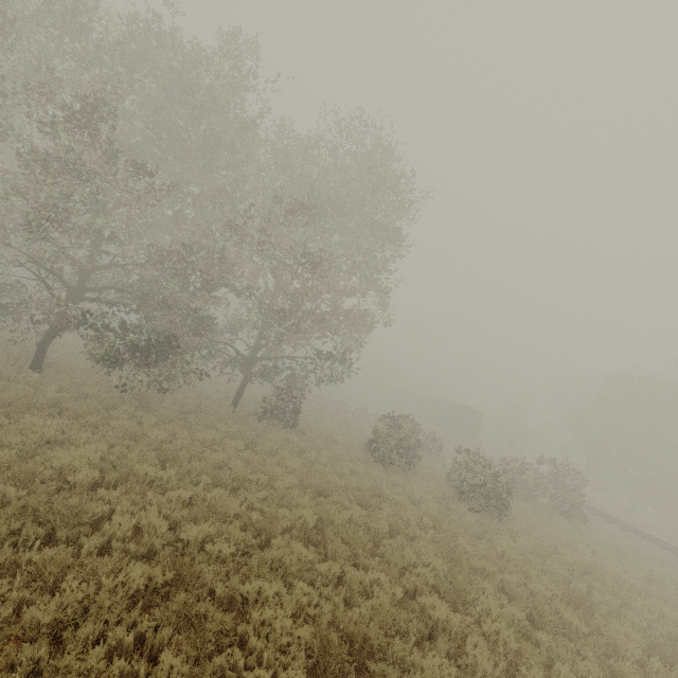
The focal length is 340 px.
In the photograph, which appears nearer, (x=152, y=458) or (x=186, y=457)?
(x=152, y=458)

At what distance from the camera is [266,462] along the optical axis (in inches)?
504

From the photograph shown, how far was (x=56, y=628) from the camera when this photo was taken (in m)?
4.24

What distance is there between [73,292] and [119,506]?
12.3 meters

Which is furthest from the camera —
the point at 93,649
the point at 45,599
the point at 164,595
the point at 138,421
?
the point at 138,421

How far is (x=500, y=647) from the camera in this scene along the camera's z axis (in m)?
6.27

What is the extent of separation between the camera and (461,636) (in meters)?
6.47

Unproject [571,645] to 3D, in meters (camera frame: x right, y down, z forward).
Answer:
(5.03, 6.64, 7.34)

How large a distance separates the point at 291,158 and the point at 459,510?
17735 mm

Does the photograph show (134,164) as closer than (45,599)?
No

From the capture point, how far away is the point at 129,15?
13.1m

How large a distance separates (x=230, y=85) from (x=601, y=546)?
27.0m

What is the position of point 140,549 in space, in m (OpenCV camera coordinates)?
(-3.52, 3.73, 6.01)

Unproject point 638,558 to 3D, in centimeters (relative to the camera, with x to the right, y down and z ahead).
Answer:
(1405, 1032, 1591)

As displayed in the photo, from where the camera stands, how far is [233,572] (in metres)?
5.94

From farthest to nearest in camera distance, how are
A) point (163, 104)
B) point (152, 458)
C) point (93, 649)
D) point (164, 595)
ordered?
1. point (163, 104)
2. point (152, 458)
3. point (164, 595)
4. point (93, 649)

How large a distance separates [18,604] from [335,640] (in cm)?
430

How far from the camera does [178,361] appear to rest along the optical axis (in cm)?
1430

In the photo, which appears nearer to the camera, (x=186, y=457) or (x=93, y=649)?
(x=93, y=649)

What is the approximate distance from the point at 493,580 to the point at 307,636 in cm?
661

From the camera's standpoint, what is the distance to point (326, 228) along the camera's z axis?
53.7 ft
